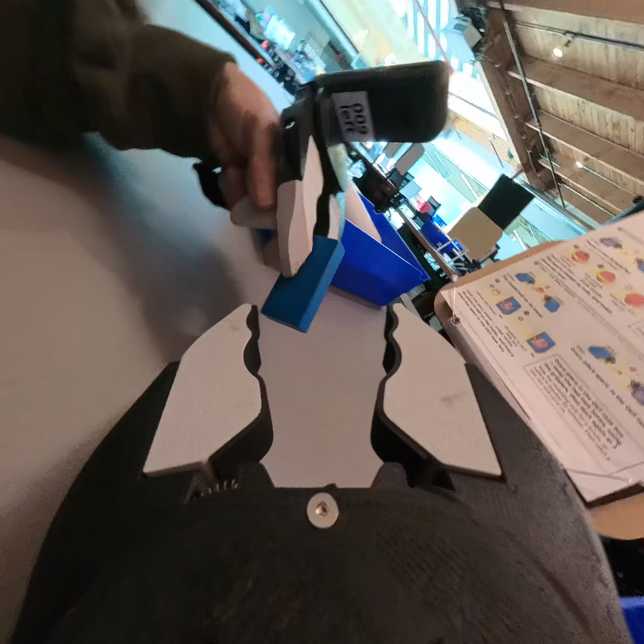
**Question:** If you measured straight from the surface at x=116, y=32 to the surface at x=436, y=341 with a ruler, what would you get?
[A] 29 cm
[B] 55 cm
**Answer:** [A] 29 cm

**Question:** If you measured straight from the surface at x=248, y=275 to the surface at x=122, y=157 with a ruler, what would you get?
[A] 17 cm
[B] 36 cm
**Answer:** [A] 17 cm

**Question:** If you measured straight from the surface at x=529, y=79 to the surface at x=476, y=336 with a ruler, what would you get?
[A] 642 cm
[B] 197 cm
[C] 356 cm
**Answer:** [A] 642 cm

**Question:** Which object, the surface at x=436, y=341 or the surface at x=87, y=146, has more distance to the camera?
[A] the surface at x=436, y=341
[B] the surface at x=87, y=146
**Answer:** [B] the surface at x=87, y=146

